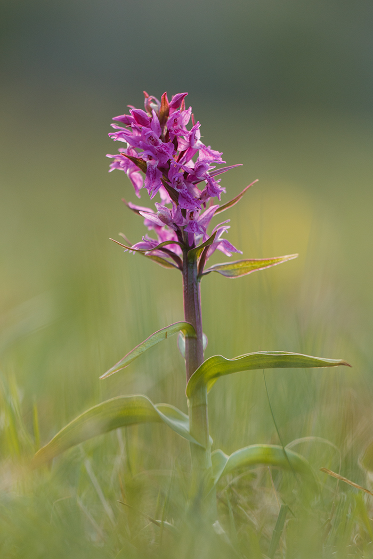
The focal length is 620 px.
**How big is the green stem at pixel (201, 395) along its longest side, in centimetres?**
10.0

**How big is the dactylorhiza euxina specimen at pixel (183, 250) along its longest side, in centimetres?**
16.1

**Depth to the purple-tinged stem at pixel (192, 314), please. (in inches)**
9.5

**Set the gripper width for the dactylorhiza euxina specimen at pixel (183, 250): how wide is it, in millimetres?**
85

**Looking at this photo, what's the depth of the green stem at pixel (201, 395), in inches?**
9.3

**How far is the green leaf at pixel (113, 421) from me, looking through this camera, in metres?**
0.230

